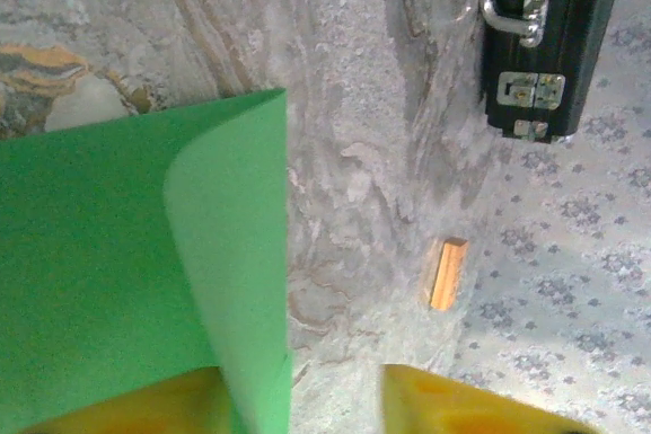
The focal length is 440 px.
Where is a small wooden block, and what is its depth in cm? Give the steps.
Pixel: (454, 246)
Endpoints: (440, 309), (457, 237)
Size in pixels = sqrt((457 - 440)**2 + (309 - 237)**2) = 74 px
Physical size ~ 6.4 cm
Distance from the camera = focal length * physical size / size in pixels = 440 * 6.4 / 74 = 38.1 cm
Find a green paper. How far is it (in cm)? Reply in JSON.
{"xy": [68, 288], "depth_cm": 9.0}
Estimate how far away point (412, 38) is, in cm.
21.0
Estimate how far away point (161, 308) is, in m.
0.110
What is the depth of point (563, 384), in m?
0.610
